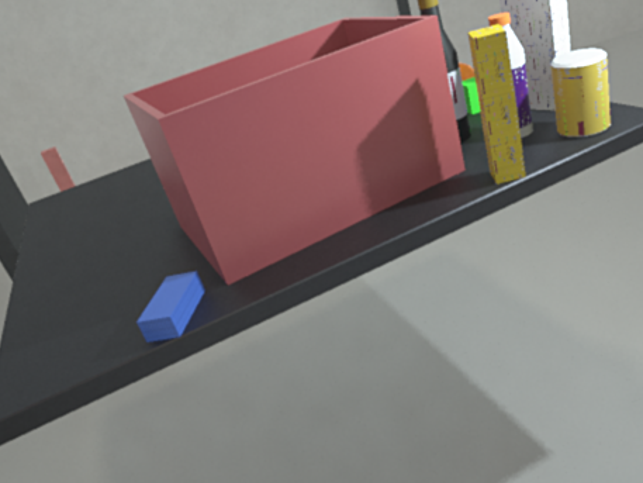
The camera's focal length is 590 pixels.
The straight-line distance between point (473, 137) and the block at (170, 307) is 563 mm.
The block at (170, 307) sits 685 mm from the camera.
As far as I can tell, the can at (581, 93) is 812 mm from the camera.
From the box at (497, 102) to the can at (581, 93) it is 161 mm.
